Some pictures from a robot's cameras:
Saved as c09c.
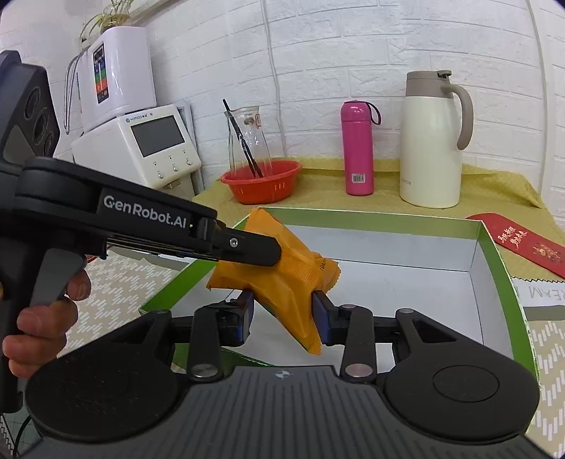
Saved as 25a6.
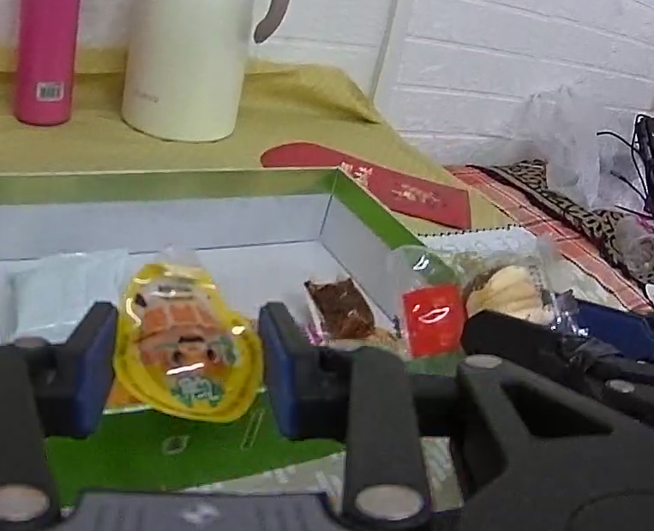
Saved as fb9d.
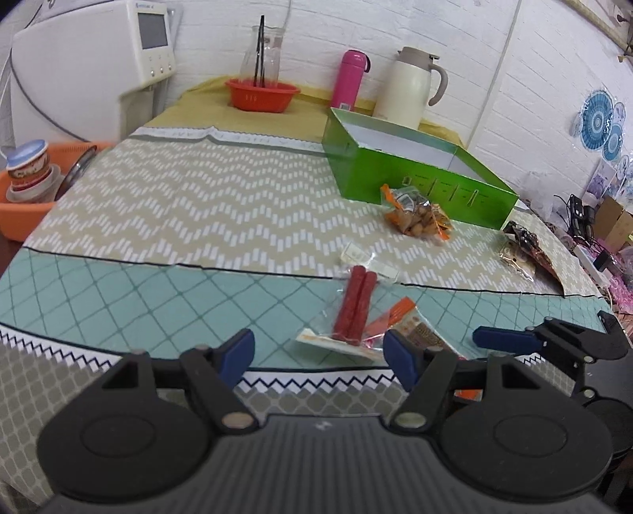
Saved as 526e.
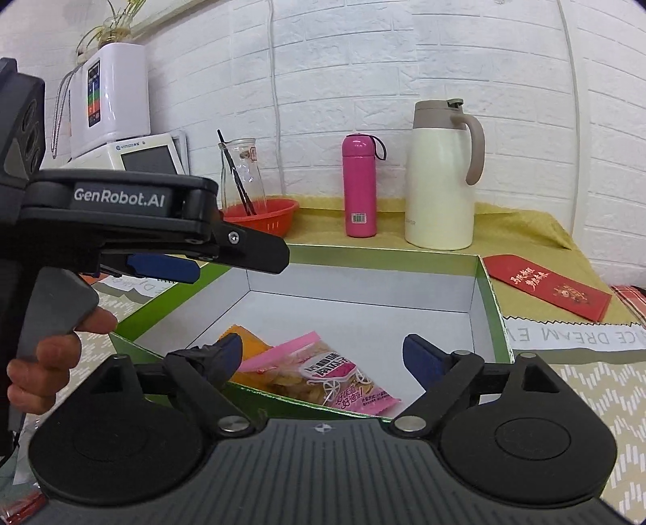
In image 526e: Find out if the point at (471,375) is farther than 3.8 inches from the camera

No

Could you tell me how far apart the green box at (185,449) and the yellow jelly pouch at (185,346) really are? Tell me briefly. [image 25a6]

Best guess: 5.7 inches.

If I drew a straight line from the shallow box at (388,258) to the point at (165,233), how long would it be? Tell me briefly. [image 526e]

Looks like 9.9 inches.

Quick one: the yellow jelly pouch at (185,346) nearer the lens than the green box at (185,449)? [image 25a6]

Yes

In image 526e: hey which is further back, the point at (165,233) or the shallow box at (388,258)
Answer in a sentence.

The more distant is the shallow box at (388,258).

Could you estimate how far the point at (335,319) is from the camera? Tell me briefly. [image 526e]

About 12.5 inches from the camera.

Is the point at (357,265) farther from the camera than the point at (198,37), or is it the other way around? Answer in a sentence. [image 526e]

That would be the point at (198,37).

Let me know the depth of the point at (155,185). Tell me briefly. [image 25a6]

Around 16.8 inches.

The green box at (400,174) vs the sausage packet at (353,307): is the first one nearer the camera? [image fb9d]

No

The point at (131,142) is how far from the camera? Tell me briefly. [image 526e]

Approximately 23.2 inches.

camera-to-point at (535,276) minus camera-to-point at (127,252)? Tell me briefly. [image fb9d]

By about 5.7 inches.

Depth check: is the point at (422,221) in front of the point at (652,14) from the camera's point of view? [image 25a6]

Yes

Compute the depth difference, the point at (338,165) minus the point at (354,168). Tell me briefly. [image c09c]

Roughly 3.1 inches farther from the camera.

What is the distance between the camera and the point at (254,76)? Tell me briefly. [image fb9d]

Depth: 22.4 inches.

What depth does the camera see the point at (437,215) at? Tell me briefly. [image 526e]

Estimated at 18.8 inches.

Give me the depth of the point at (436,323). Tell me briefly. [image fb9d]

Roughly 9.1 inches.

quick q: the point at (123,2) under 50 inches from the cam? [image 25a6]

Yes

